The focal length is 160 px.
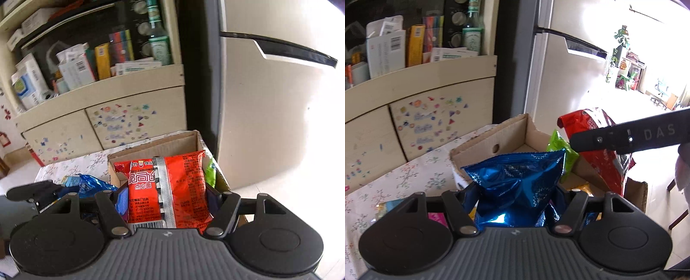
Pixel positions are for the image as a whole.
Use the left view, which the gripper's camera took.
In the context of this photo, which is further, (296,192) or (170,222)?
(296,192)

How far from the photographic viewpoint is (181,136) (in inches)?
12.78

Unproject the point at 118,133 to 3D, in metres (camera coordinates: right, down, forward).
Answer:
(-0.143, -0.039, 0.450)

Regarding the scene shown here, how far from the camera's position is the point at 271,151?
18.93 inches

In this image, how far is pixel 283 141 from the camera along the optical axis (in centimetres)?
45.9

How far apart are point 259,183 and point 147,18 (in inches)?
29.16

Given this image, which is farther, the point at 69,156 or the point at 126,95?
the point at 69,156

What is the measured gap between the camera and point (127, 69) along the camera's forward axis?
1.154 feet

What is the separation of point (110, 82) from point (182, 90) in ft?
0.61

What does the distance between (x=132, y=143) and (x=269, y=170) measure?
0.55m

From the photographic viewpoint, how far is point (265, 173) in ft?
1.88

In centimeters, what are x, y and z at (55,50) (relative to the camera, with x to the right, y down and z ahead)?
(-34.3, -29.4, 33.0)

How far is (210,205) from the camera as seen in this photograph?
0.354ft

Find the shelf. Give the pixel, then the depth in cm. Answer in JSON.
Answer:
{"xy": [108, 87], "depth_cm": 35.8}

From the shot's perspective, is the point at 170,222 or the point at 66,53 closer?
the point at 170,222

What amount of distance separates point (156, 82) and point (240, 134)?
10.22 inches

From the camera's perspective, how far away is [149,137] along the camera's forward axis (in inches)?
18.88

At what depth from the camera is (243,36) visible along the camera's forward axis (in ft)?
0.77
